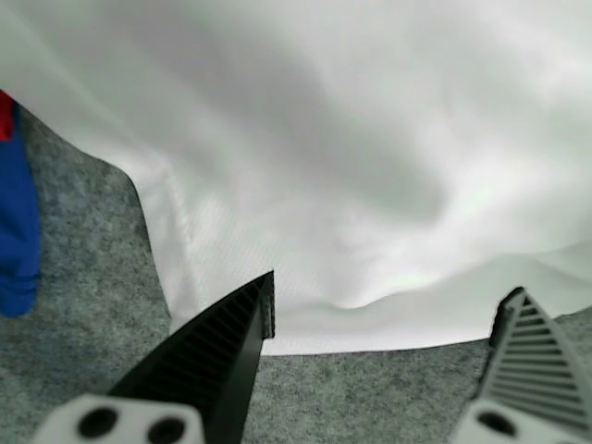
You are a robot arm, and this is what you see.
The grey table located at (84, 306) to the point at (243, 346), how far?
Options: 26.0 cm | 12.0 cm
12.0 cm
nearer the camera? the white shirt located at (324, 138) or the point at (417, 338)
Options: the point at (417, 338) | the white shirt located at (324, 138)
the white shirt located at (324, 138)
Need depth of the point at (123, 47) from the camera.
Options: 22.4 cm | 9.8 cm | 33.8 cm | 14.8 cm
14.8 cm
